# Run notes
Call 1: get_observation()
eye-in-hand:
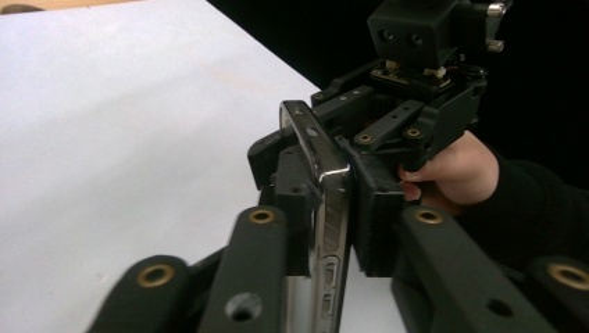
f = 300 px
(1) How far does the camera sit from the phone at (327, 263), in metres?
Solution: 0.086 m
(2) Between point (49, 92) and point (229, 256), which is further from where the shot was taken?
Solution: point (49, 92)
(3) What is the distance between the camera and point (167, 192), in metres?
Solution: 0.255 m
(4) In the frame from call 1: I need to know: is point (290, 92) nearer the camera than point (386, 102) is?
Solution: no
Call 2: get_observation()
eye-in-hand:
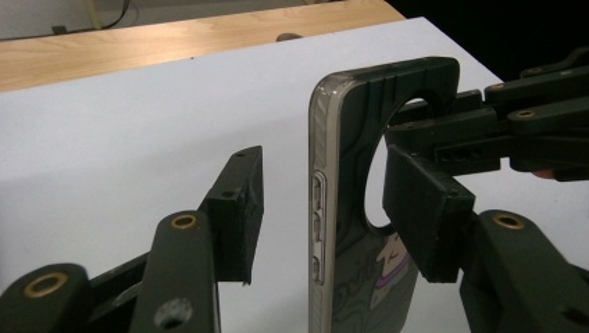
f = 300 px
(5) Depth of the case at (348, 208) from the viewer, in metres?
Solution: 0.091 m
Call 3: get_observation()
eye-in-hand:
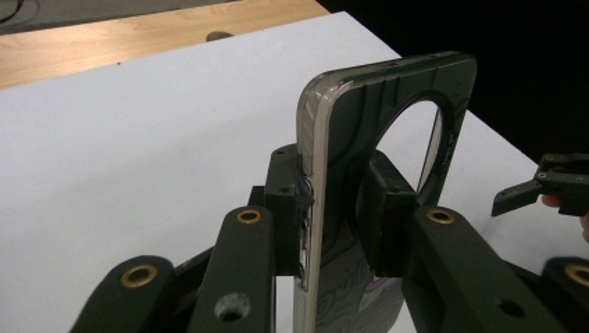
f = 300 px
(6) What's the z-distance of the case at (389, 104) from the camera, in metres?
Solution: 0.080 m
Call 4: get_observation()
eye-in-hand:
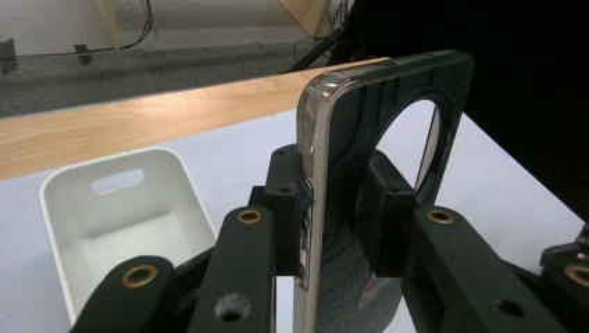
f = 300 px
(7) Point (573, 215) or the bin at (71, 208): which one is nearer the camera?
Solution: the bin at (71, 208)
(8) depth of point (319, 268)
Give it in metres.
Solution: 0.091 m
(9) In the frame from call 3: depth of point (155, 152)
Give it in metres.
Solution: 0.269 m
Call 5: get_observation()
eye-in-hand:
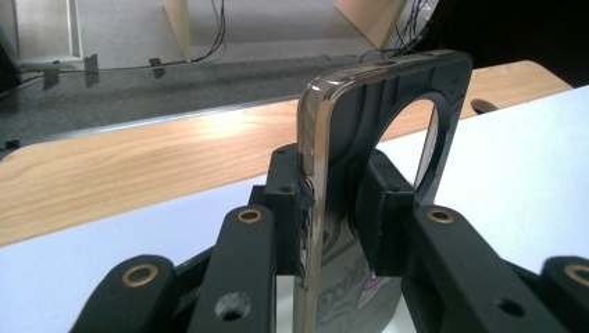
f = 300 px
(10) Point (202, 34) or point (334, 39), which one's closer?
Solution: point (202, 34)
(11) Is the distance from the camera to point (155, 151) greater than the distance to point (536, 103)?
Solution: no
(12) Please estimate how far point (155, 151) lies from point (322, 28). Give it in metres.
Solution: 1.892 m
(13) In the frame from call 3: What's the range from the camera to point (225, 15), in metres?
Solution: 0.461 m
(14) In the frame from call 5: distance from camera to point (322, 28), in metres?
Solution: 1.920 m
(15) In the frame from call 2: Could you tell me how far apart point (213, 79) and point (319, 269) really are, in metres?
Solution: 0.269 m
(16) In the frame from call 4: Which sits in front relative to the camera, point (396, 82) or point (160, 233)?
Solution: point (396, 82)
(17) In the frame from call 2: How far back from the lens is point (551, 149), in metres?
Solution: 0.090 m
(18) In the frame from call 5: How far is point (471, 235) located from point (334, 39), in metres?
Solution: 1.970 m
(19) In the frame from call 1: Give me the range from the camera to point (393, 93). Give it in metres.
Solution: 0.180 m
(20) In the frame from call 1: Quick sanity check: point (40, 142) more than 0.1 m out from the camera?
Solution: yes
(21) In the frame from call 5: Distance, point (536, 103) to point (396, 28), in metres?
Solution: 1.692 m
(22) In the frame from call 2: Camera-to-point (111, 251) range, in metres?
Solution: 0.204 m
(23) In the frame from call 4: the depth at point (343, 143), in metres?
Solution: 0.078 m
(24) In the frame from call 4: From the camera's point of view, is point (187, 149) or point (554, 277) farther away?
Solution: point (187, 149)
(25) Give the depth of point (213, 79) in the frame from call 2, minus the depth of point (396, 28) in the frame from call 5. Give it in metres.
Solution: -1.582 m
